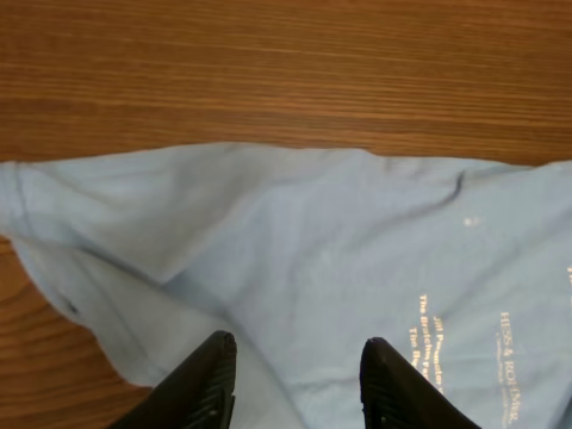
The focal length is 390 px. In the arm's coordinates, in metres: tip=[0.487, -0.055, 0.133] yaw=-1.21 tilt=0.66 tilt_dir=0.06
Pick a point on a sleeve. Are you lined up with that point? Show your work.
Sleeve: at (26, 204)
Where the gripper would land if lowered straight down: (248, 309)
Offset right in the picture: about -0.124 m
Offset up in the picture: about 0.057 m
Picture right, in the arm's axes = (cos(yaw), sin(yaw)) = (cos(-1.21), sin(-1.21)) = (0.353, -0.936)
Picture up, in the arm's axes = (-sin(yaw), cos(yaw)) = (0.936, 0.353)
Move = offset right * picture right + offset up * picture up = -0.124 * (0.353, -0.936) + 0.057 * (0.936, 0.353) = (0.010, 0.136) m
Target = tip + move = (0.487, -0.055) + (0.010, 0.136) = (0.497, 0.081) m
Length of the move = sqrt(0.010^2 + 0.136^2) = 0.136 m
Lined up (within 0.02 m)? 0.136 >= 0.02, so no
